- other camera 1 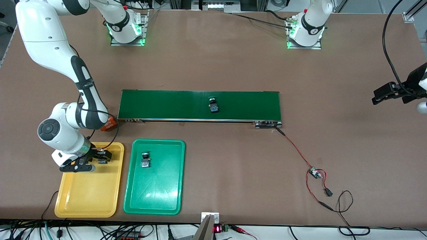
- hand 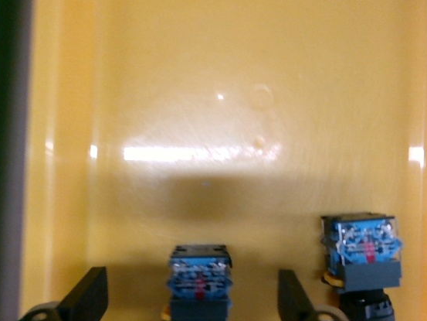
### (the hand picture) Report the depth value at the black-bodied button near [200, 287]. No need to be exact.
16 centimetres

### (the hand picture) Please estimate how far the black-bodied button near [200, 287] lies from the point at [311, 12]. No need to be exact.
18 centimetres

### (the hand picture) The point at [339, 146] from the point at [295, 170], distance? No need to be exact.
3 centimetres

